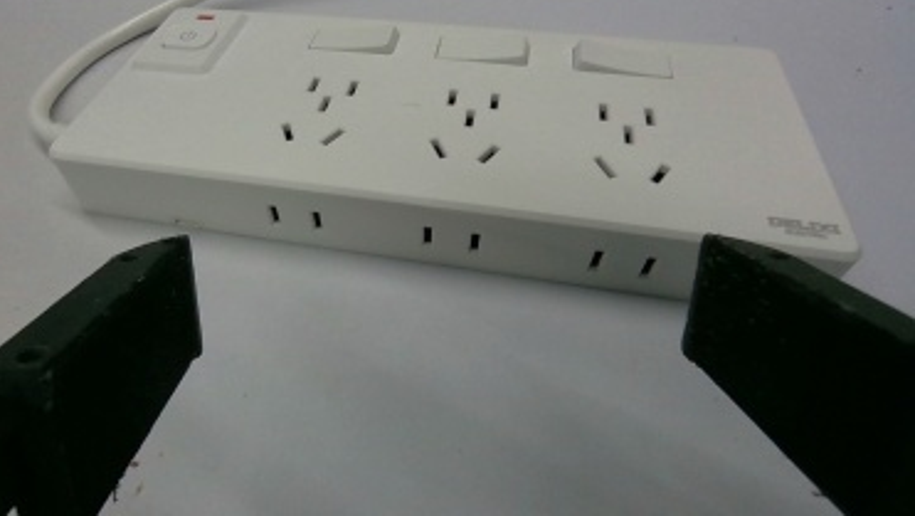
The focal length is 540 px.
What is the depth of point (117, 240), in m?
0.16
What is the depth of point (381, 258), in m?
0.15
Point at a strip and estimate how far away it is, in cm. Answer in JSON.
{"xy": [462, 146], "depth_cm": 14.9}
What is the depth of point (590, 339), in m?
0.14
